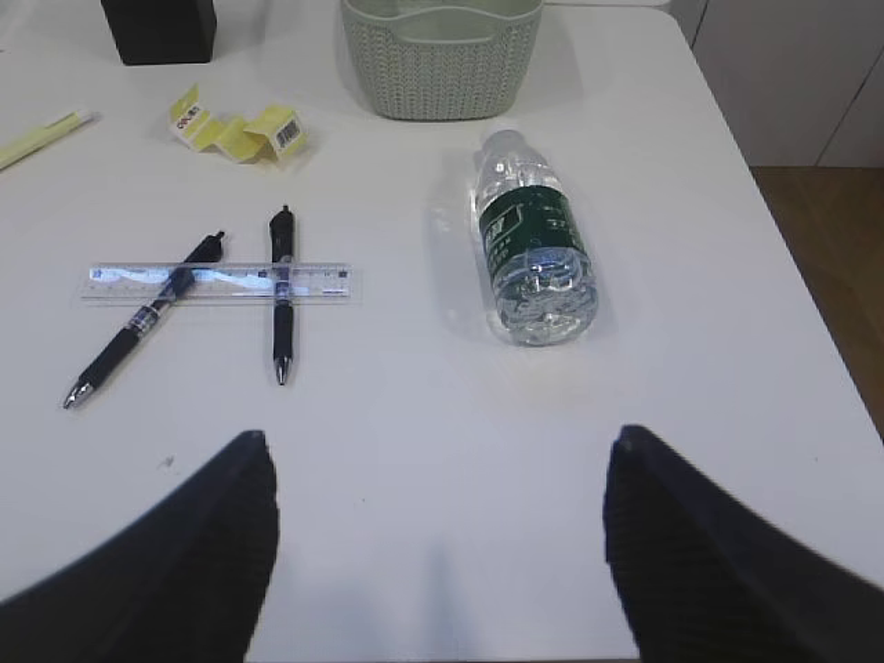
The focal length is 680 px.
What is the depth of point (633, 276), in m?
0.46
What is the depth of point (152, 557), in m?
0.08
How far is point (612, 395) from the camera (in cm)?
39.8
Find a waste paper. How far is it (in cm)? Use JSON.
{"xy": [236, 127], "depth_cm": 52.0}
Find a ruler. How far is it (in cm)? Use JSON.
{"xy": [214, 285], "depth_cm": 43.0}
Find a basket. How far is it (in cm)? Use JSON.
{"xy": [442, 68], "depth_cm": 50.6}
